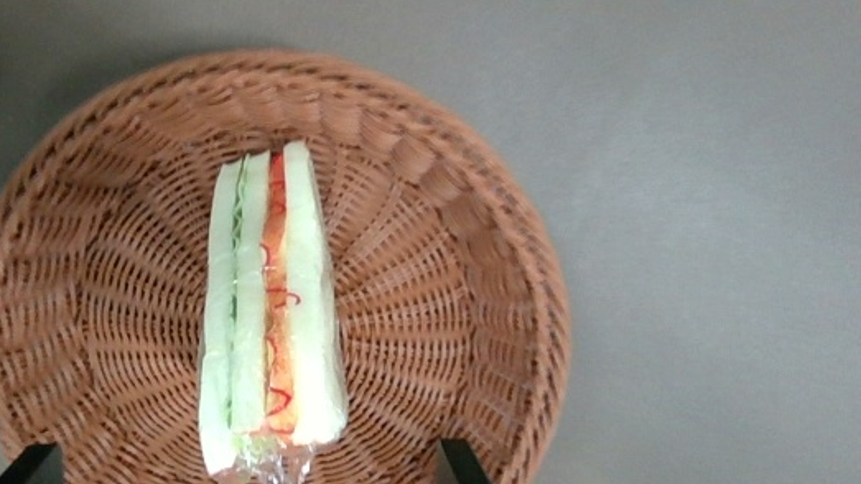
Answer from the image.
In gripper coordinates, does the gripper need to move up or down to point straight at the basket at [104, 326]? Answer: It's down in the gripper's frame.
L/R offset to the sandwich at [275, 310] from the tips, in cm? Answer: Approximately 1.3 centimetres left.
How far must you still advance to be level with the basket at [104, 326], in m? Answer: The basket at [104, 326] is 0.186 metres ahead.
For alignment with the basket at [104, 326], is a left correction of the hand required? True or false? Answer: True.
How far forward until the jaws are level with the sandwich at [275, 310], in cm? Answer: Estimated 9.9 centimetres.
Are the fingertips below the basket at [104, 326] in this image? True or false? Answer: True.
